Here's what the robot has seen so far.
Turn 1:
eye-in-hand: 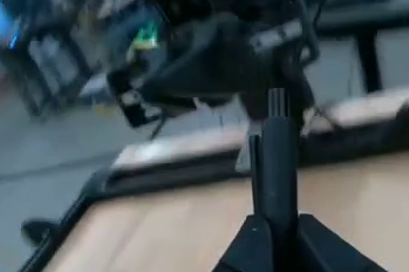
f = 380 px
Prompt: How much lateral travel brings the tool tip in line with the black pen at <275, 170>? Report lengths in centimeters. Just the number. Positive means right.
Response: -0.3

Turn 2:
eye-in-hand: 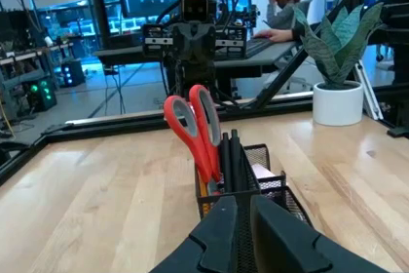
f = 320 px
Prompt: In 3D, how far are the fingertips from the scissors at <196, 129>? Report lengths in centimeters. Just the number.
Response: 21.1

